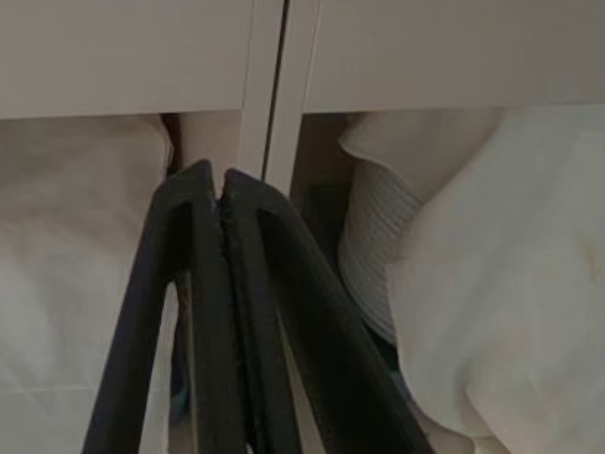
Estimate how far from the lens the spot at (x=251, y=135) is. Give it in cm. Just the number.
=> 53.1
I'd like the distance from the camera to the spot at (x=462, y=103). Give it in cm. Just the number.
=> 54.1
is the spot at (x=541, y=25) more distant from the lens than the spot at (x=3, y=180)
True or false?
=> False
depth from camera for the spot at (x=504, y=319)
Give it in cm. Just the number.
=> 80.8
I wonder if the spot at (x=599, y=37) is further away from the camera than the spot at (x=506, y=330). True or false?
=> False
